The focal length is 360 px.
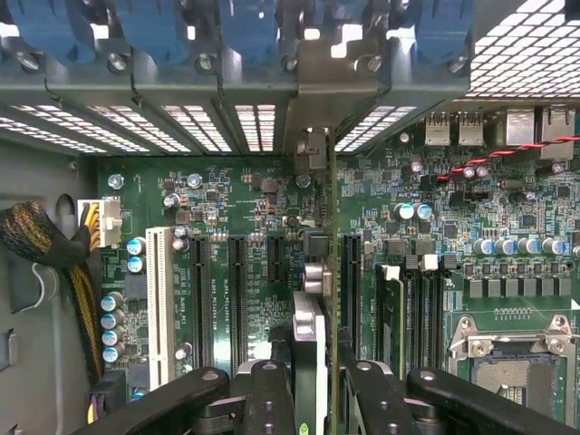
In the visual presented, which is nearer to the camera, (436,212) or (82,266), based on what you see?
(82,266)

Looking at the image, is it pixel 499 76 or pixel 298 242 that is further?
pixel 298 242

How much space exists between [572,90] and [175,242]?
19.4 centimetres

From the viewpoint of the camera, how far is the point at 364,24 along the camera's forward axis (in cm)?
8.3

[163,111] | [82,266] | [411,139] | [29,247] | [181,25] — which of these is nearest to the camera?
[181,25]

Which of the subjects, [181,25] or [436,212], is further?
[436,212]

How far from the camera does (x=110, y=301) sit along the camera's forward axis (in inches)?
7.28

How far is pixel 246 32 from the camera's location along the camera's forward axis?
7.5 centimetres

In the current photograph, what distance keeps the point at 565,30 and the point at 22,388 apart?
0.224m

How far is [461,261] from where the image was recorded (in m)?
0.200

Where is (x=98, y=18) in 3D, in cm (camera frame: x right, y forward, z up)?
(-4.2, 7.8, 4.5)

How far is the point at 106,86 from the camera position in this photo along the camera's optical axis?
8.5 centimetres

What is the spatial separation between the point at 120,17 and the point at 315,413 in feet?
0.408

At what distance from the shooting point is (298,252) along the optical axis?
19.5 cm

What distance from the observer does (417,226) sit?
19.9 centimetres

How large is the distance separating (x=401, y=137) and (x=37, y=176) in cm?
17.1

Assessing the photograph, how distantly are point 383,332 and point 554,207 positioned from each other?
0.398ft

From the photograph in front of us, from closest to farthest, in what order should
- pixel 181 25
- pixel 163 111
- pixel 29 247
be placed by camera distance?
1. pixel 181 25
2. pixel 163 111
3. pixel 29 247

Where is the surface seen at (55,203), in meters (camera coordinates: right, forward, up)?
(-0.108, 0.164, 0.009)

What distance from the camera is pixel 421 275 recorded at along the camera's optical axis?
19.0 centimetres

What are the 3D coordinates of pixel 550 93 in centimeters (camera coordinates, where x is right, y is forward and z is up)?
(11.6, 15.7, 5.7)

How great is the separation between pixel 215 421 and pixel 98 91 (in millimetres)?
88

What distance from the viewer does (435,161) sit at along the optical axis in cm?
19.7
